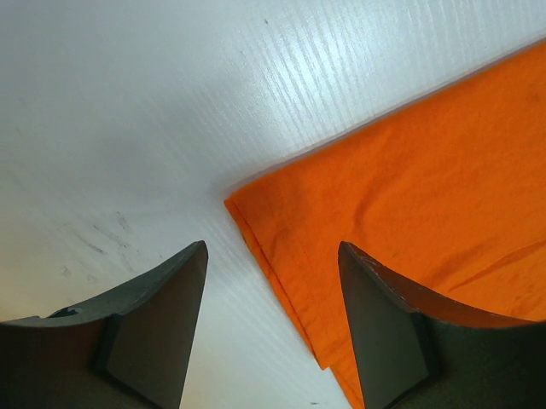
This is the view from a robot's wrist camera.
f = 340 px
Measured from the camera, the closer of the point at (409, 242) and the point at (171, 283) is the point at (171, 283).
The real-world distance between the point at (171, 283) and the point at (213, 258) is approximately 85 mm.
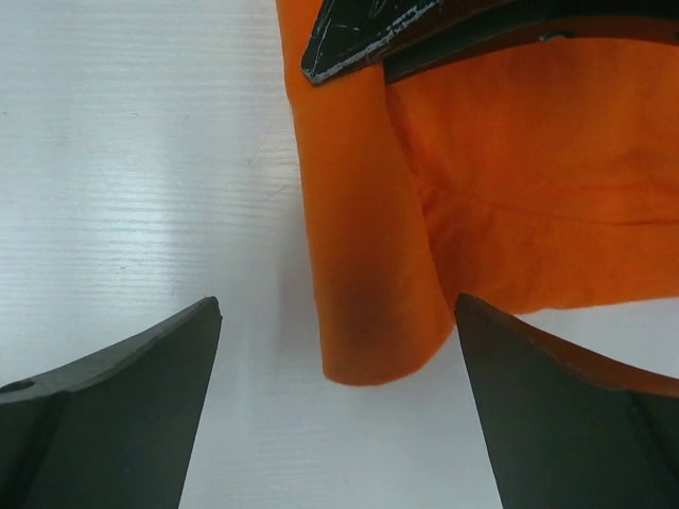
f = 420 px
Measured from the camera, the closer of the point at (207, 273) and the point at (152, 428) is the point at (152, 428).
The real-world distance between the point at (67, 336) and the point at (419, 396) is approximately 180 mm.
